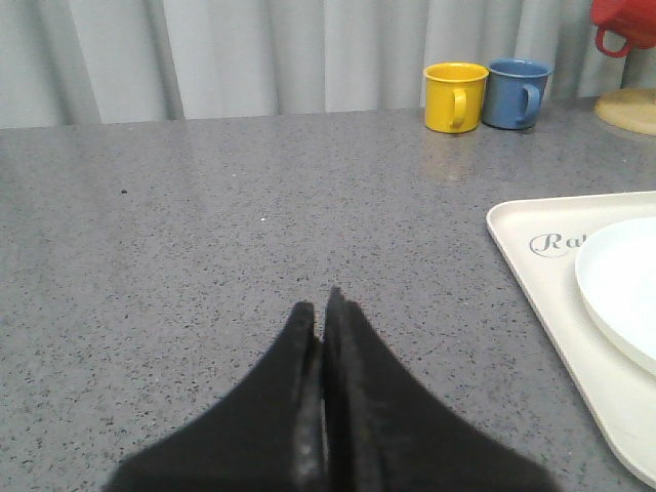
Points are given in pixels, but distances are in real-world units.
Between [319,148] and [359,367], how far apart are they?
0.53m

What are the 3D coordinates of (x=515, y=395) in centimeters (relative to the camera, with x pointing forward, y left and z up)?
(29.3, -10.8, -9.9)

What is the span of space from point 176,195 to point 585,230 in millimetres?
386

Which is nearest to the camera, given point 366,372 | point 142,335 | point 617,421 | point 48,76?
point 366,372

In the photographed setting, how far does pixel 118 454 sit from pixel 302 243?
213 millimetres

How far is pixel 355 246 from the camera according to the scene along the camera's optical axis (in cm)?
42.5

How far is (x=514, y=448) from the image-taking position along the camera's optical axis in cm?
26.5

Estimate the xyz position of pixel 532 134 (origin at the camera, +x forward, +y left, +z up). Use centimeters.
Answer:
(61.0, -24.6, 10.7)

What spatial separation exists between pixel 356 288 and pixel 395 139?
0.29 meters

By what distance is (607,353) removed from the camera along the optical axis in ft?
1.03

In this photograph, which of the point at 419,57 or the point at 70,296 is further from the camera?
the point at 419,57

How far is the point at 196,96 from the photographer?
2.269ft

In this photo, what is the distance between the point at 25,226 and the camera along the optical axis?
0.48 metres

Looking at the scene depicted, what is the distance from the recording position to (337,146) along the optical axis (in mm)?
608

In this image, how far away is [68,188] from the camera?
0.54 m

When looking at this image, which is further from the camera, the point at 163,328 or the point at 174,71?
the point at 174,71

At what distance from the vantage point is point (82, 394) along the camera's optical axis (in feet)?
1.01

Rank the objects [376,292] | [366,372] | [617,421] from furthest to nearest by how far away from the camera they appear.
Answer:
[376,292] → [617,421] → [366,372]

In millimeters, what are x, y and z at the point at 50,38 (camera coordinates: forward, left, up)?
(659, 362, 240)

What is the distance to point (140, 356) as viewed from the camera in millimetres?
331

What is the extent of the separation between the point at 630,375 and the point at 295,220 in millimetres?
283

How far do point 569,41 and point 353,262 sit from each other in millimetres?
516

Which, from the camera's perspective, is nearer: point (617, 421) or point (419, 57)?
point (617, 421)
